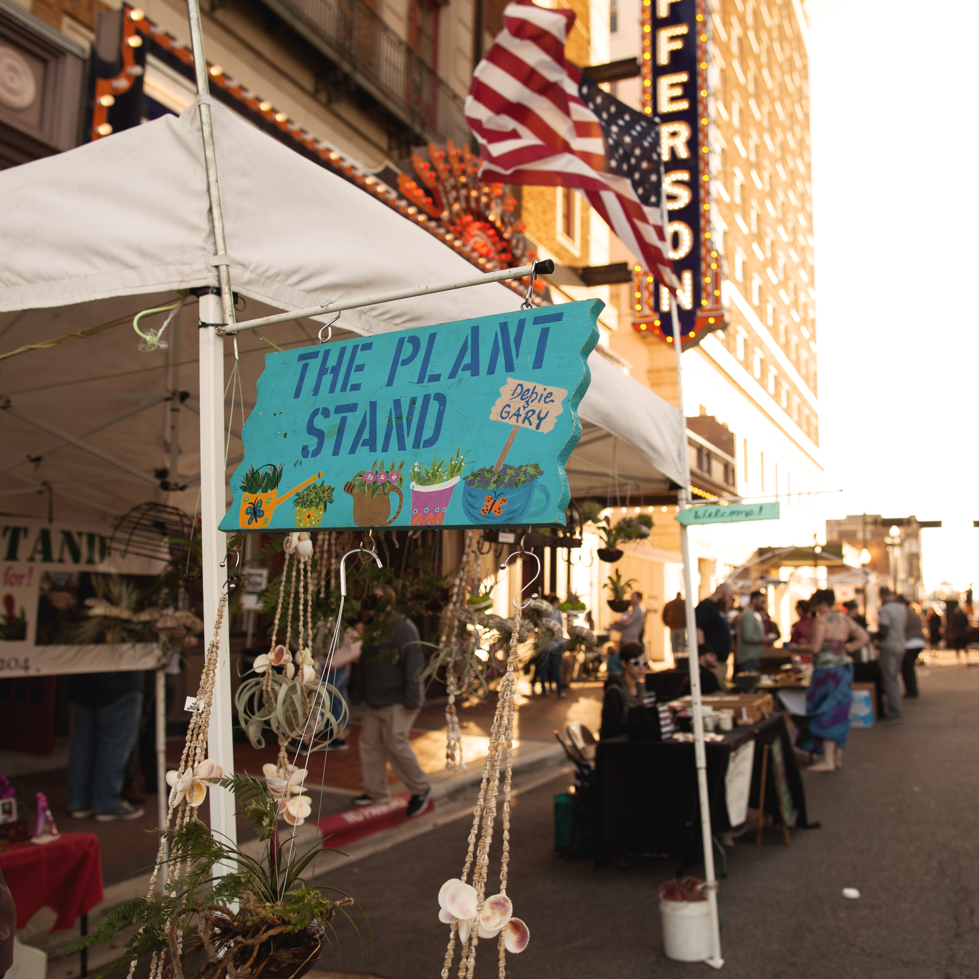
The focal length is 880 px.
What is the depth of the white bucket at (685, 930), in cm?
437.9
